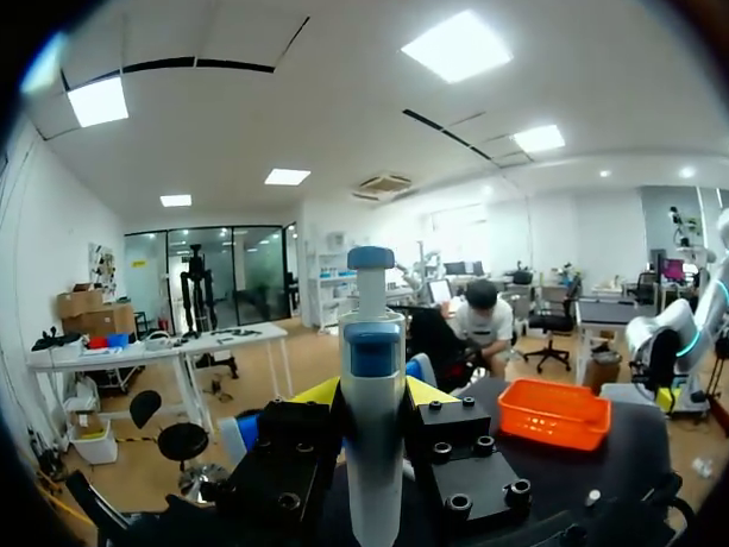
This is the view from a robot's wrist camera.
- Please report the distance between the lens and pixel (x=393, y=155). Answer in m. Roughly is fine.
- 3.09 m
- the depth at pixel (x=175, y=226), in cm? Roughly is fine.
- 439 cm
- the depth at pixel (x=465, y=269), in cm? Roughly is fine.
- 552 cm
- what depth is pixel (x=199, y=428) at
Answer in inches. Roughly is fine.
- 38 in
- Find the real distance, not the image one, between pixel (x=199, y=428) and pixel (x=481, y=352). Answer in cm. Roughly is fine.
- 171 cm
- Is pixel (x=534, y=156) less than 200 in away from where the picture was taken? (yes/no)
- yes
